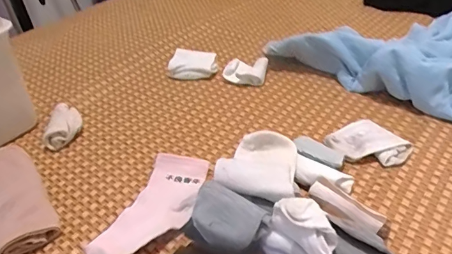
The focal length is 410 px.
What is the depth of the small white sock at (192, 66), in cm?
82.2
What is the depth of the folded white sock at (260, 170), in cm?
54.3
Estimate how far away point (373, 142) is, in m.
0.589
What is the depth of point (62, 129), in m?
0.649
